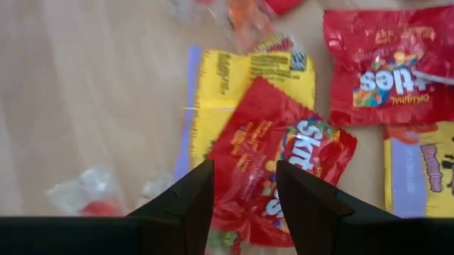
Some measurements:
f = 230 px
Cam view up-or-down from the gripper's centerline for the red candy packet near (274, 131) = up
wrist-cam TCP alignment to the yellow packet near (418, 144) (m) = right 0.09; up 0.01
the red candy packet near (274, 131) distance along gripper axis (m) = 0.02
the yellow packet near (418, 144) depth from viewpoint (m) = 0.12
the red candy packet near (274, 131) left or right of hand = right
